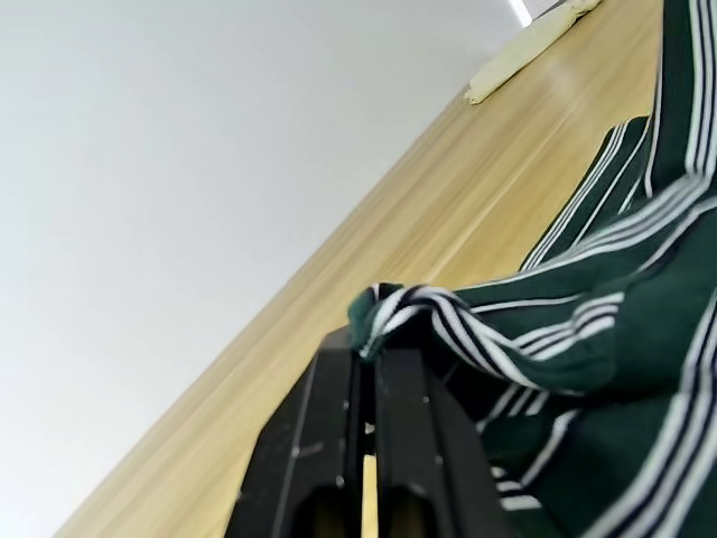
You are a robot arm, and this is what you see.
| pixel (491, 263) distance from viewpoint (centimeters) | 25.5 |
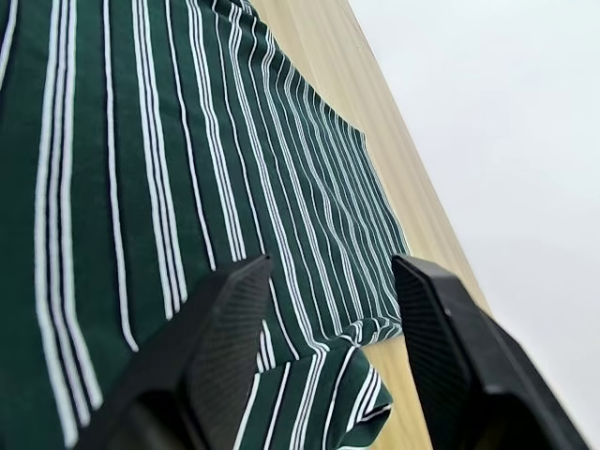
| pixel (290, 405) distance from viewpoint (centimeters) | 15.2 |
